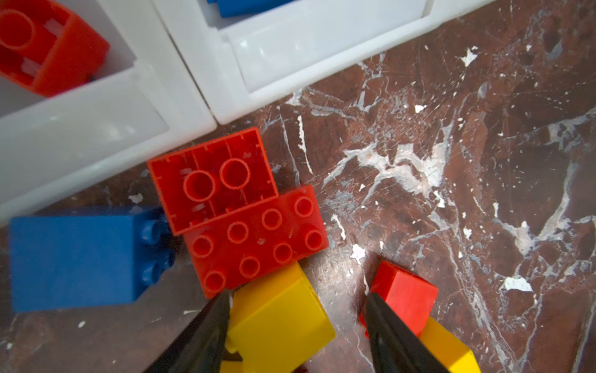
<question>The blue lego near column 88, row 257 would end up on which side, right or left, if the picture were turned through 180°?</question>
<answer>Right</answer>
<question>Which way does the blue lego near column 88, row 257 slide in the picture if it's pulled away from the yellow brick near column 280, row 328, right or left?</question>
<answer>Left</answer>
